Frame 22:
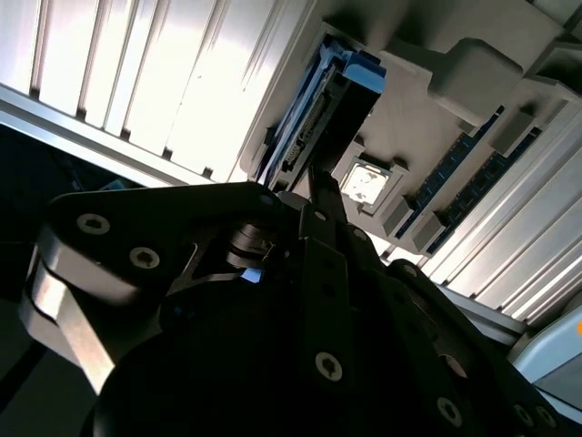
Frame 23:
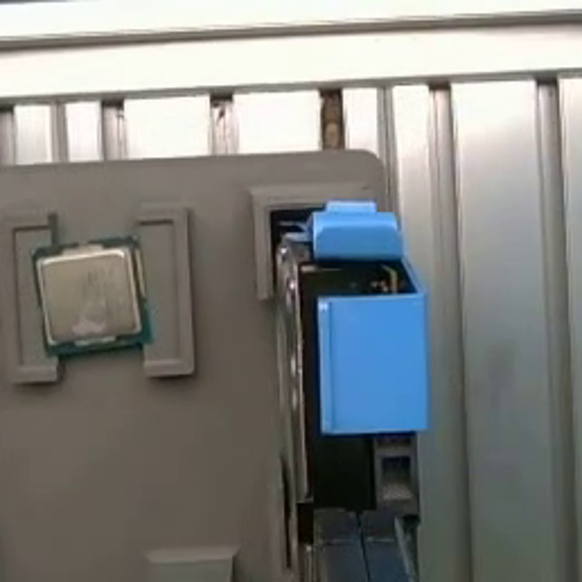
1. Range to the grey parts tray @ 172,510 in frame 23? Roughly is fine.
32 cm
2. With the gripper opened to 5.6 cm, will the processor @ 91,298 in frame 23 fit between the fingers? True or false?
true
